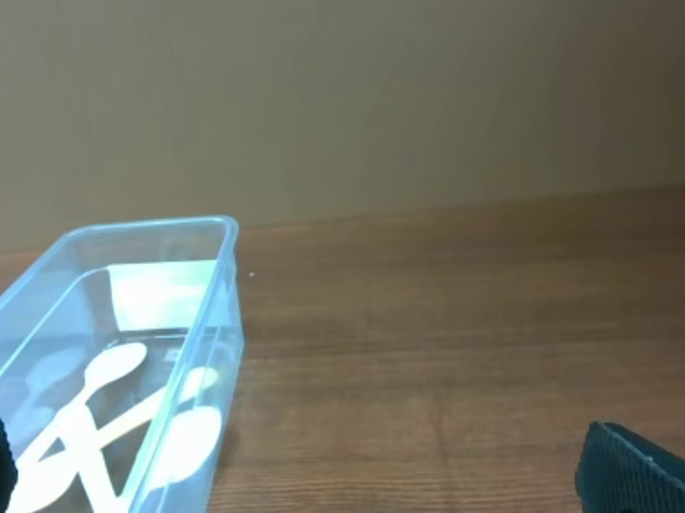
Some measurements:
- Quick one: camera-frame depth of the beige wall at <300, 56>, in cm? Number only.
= 55.0
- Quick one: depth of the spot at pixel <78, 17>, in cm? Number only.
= 51.4
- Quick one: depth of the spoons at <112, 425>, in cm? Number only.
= 35.6
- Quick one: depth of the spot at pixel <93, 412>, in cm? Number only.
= 36.7
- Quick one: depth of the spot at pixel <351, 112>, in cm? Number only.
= 58.0
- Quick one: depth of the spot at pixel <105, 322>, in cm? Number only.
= 44.0
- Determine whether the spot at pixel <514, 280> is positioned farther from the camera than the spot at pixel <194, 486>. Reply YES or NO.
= YES
